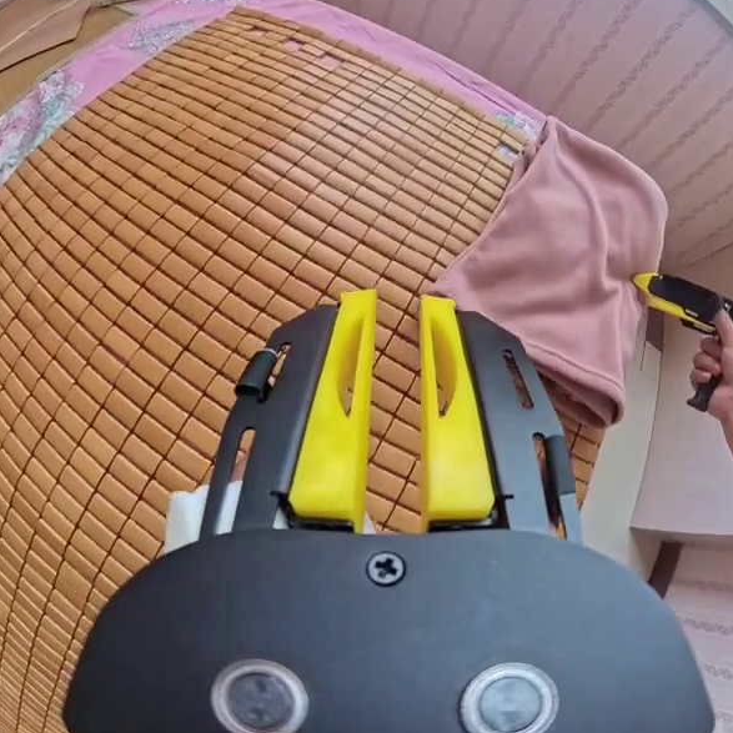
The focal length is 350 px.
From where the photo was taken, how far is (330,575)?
0.052m

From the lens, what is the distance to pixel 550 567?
4.9cm

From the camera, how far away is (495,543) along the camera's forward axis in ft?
0.177

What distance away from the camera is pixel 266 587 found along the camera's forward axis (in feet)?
0.167

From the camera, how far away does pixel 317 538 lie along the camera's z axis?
0.188ft

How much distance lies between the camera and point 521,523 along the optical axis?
0.200ft

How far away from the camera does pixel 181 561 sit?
5.3 centimetres

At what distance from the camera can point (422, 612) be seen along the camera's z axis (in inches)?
1.86
